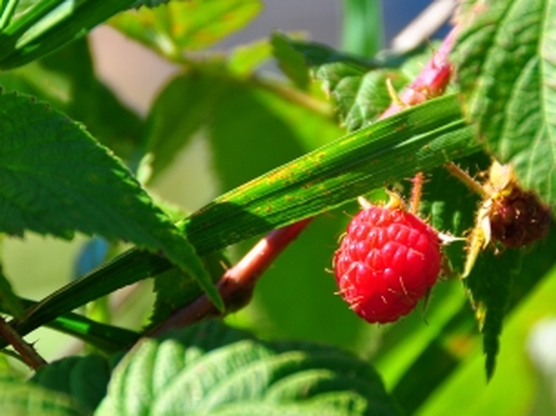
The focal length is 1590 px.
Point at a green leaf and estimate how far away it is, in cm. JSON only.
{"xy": [286, 195], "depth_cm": 23.6}
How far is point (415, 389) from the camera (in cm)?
29.9
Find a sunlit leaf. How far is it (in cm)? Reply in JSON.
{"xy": [253, 409], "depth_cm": 19.7}
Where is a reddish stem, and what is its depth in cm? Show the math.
Position in the image: (237, 278)
Endpoints: (146, 335), (311, 218)
Span in the image = sqrt((311 - 146)^2 + (335 - 218)^2) = 202 px
Physical span: about 3.2 cm
Distance from the camera = focal length * physical span / span in the image = 1590 * 3.2 / 202 = 25.2 cm
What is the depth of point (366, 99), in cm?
26.2
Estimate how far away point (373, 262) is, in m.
0.234
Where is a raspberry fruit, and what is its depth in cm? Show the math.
Position in the image: (387, 262)
Endpoints: (371, 322), (402, 202)
Span in the image = sqrt((402 - 371)^2 + (322 - 202)^2) = 124 px
Physical span: about 1.8 cm
Distance from the camera = focal length * physical span / span in the image = 1590 * 1.8 / 124 = 23.1 cm
